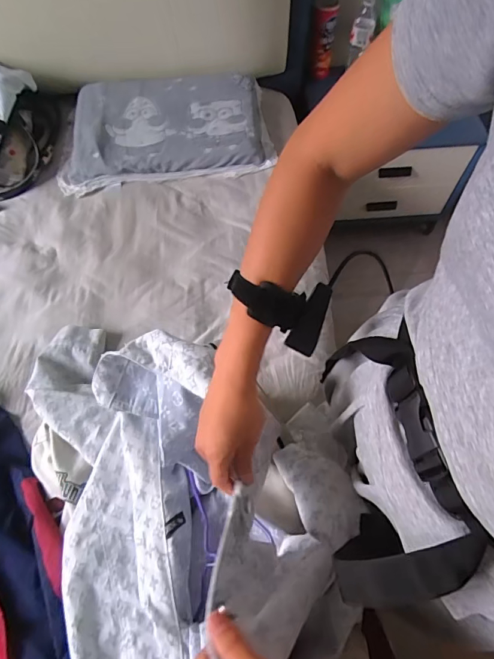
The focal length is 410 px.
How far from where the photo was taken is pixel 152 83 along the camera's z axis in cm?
107.0

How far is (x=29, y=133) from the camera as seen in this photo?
1067mm

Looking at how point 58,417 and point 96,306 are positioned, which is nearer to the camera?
point 58,417

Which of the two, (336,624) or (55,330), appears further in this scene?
(55,330)

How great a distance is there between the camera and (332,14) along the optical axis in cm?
111.5

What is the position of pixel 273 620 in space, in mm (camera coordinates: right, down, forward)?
(21, 224, 336)

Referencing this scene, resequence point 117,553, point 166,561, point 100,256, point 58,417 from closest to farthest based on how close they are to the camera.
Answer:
1. point 166,561
2. point 117,553
3. point 58,417
4. point 100,256

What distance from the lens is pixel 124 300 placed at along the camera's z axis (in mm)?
932

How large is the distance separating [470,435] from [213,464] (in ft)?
0.79

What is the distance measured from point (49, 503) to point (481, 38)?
2.528 feet

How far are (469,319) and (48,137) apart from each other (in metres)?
1.37

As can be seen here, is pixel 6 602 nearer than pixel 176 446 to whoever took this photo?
No

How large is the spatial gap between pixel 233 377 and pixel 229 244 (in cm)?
60.7

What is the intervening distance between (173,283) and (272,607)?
713 millimetres

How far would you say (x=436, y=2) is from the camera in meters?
0.19

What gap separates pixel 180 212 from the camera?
40.85 inches

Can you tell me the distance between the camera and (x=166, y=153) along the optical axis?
104.0cm

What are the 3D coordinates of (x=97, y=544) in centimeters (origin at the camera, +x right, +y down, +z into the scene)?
(-20.8, 29.7, 59.7)

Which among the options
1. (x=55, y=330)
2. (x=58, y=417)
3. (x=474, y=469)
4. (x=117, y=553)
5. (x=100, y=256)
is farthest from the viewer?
(x=100, y=256)

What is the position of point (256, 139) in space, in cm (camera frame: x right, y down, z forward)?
(2.5, -50.5, 104.8)

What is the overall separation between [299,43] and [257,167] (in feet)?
1.44

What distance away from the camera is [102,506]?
24.25 inches

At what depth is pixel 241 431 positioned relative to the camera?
0.40 m
